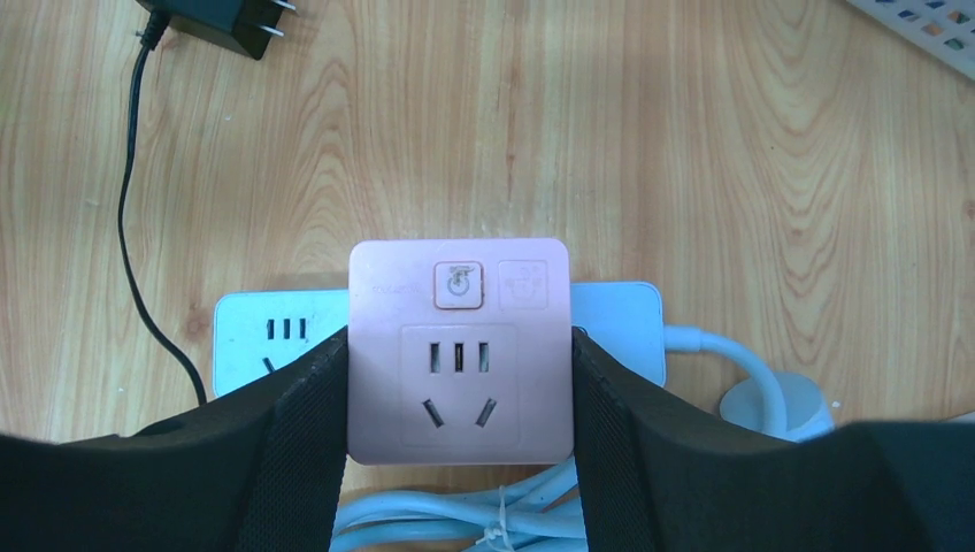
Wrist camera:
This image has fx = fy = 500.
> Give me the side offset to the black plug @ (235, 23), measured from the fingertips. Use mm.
97 mm to the left to line up with the black plug @ (235, 23).
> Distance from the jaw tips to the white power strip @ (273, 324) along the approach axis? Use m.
0.027 m.
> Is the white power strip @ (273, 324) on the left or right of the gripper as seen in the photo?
Looks like left.
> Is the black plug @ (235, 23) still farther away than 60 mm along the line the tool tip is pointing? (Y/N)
Y
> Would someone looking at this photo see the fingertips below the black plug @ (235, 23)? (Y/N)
Y.
